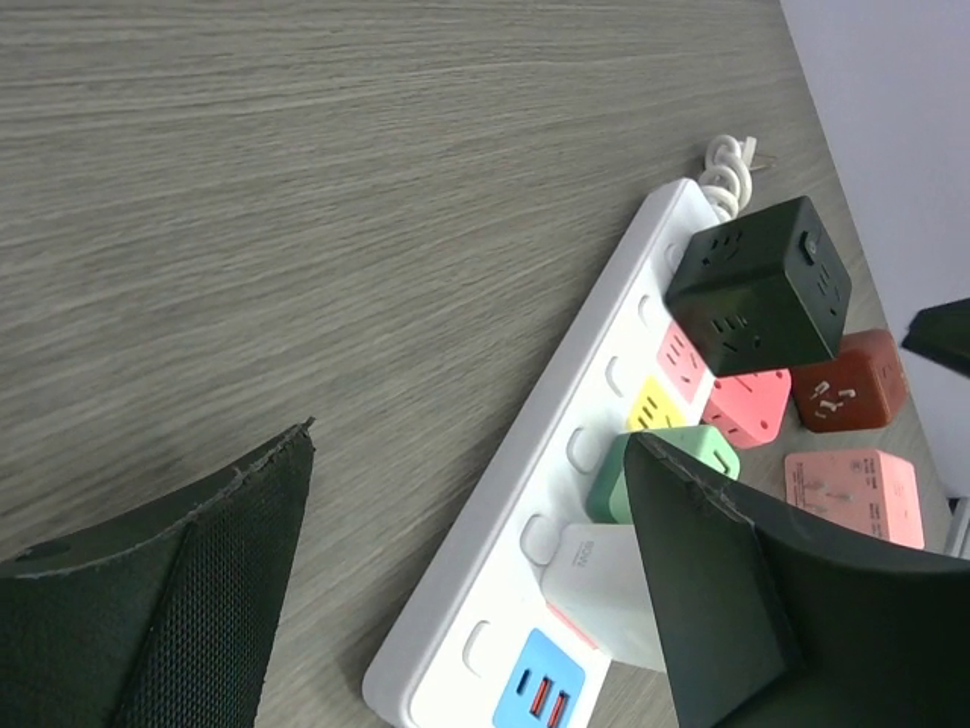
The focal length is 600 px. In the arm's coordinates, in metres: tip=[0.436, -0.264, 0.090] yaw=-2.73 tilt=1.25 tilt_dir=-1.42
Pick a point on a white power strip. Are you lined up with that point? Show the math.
White power strip: pixel (443, 666)
Going straight down, the gripper lands at: (345, 467)
Offset right in the image ≈ 0.024 m
Offset up in the image ≈ -0.062 m
Image right, in the arm's axes = (cos(yaw), sin(yaw)) = (cos(-2.73), sin(-2.73)) = (-0.916, -0.400)
Image up, in the arm's axes = (-sin(yaw), cos(yaw)) = (0.400, -0.916)
Move = offset right × image right + offset up × image up = 0.024 × (-0.916, -0.400) + (-0.062) × (0.400, -0.916) = (-0.047, 0.047) m
Goal = tip + move = (0.436, -0.264) + (-0.047, 0.047) = (0.389, -0.217) m
Distance to move = √((-0.047)² + 0.047²) = 0.066 m
Lined up (within 0.02 m)? 0.066 ≥ 0.02, so no
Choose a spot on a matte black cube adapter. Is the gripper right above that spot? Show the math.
Matte black cube adapter: pixel (760, 288)
Going straight down, the gripper lands at: (345, 467)
Offset right in the image ≈ 0.150 m
Offset up in the image ≈ 0.079 m
Image right, in the arm's axes = (cos(yaw), sin(yaw)) = (cos(-2.73), sin(-2.73)) = (-0.916, -0.400)
Image up, in the arm's axes = (-sin(yaw), cos(yaw)) = (0.400, -0.916)
Move = offset right × image right + offset up × image up = 0.150 × (-0.916, -0.400) + 0.079 × (0.400, -0.916) = (-0.106, -0.132) m
Goal = tip + move = (0.436, -0.264) + (-0.106, -0.132) = (0.330, -0.396) m
Distance to move = √((-0.106)² + (-0.132)²) = 0.169 m
Lined up (within 0.02 m)? 0.169 ≥ 0.02, so no
